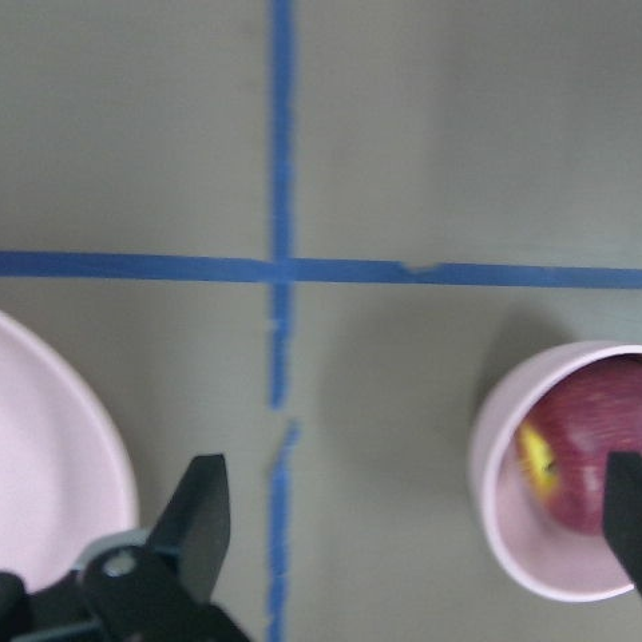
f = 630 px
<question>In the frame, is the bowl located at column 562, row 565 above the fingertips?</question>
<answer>No</answer>
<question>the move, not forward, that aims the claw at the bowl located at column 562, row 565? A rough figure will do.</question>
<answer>0.07 m to the right; 0.10 m down</answer>
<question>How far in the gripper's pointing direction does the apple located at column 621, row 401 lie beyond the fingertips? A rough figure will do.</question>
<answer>Roughly 0.10 m</answer>
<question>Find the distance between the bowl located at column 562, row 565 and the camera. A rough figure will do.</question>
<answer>Roughly 0.28 m</answer>
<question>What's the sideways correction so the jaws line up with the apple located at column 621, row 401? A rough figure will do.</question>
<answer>0.09 m to the right</answer>
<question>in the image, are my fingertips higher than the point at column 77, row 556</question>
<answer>Yes</answer>
